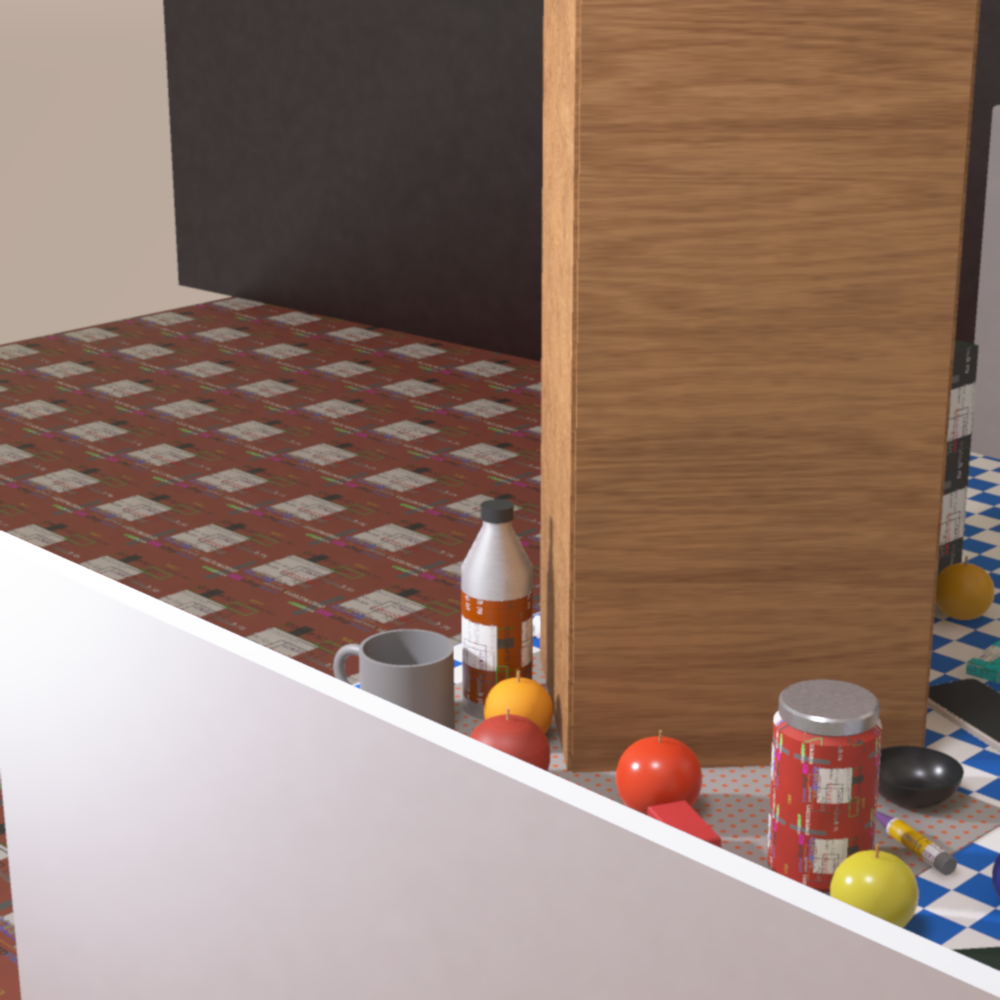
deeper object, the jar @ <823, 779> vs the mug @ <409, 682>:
the mug
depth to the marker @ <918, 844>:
159 centimeters
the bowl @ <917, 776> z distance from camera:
172 centimeters
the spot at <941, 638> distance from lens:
203 centimeters
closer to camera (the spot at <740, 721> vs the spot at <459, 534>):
the spot at <740, 721>
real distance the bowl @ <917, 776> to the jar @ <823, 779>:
24 centimeters
